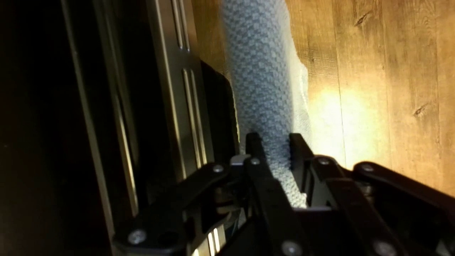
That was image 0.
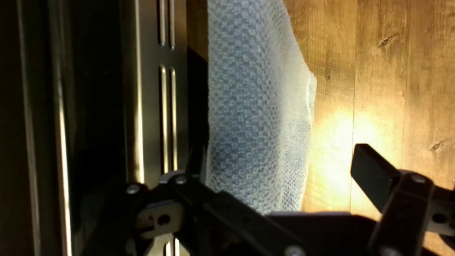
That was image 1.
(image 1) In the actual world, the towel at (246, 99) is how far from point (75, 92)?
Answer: Straight line: 0.087 metres.
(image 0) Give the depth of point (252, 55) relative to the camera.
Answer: It's 0.166 metres away.
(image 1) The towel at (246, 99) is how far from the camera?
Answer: Approximately 0.158 metres.
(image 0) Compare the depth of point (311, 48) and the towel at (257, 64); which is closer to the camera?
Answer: It looks like the towel at (257, 64) is nearer.
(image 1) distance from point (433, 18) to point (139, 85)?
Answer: It comes to 1.037 metres.
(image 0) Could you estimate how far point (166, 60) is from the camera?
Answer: Roughly 0.163 metres.
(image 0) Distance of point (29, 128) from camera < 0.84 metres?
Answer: yes
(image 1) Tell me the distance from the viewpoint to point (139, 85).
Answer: Depth: 0.157 metres.
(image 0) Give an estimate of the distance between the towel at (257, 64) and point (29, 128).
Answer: They're about 0.662 metres apart.
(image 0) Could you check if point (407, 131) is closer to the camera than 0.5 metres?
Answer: no
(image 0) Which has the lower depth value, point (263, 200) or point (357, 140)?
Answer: It's point (263, 200).
